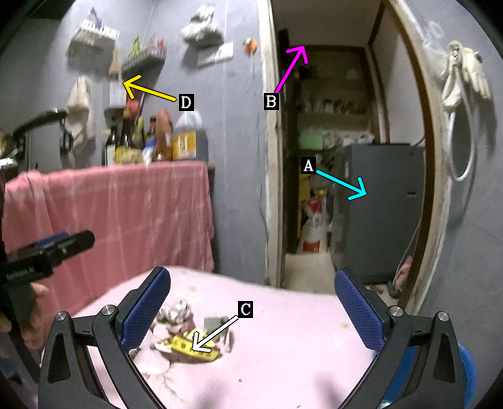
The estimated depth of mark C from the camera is 0.177 metres.
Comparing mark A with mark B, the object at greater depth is mark B.
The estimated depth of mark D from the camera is 0.710 metres.
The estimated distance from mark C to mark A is 1.038 metres.
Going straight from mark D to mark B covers 1.833 metres.
